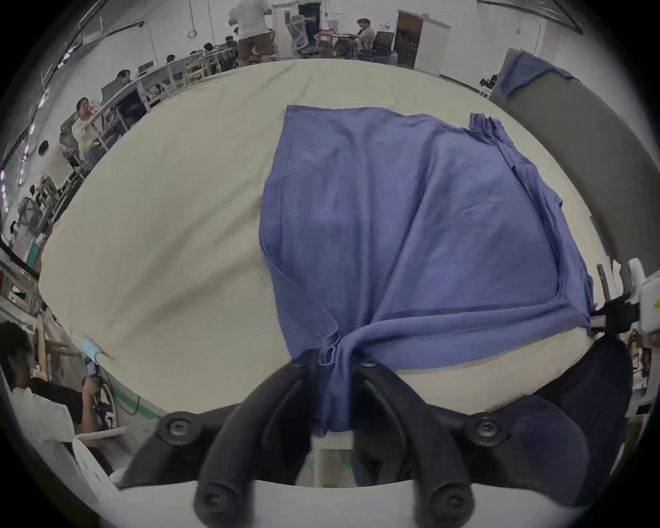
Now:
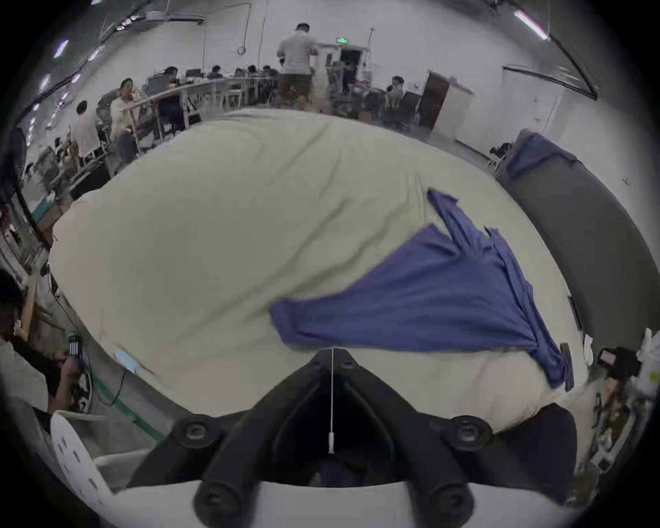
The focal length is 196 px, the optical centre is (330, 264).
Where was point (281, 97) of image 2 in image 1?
[243, 62]
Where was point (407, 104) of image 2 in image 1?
[381, 45]
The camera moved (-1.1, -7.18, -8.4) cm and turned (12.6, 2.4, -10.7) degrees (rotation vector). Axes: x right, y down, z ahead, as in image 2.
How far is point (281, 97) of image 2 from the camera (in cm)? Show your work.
Same point in image 1: (243, 62)
Lens distortion: too large to triangulate
Depth ~ 219.1 cm
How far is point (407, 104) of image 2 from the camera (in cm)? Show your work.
Same point in image 1: (381, 45)
Lens distortion: too large to triangulate
Depth ~ 315.8 cm
